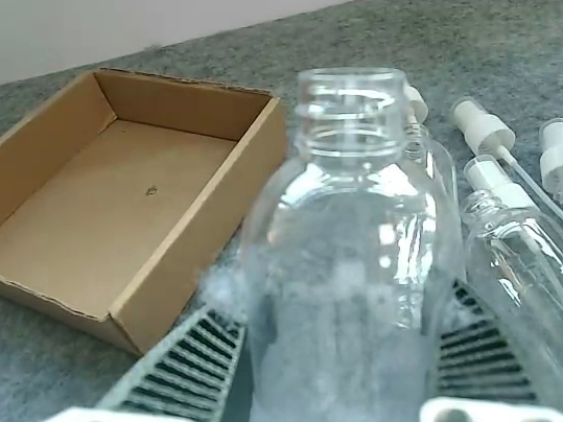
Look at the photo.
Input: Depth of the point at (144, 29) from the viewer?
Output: Looks like 16.5 in.
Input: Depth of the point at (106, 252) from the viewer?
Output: Looks like 10.5 in.
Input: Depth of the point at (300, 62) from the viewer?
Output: Looks like 14.7 in.
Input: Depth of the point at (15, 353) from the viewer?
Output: Looks like 9.2 in.
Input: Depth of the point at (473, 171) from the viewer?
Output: Looks like 9.6 in.
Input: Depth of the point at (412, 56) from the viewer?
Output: Looks like 13.9 in.
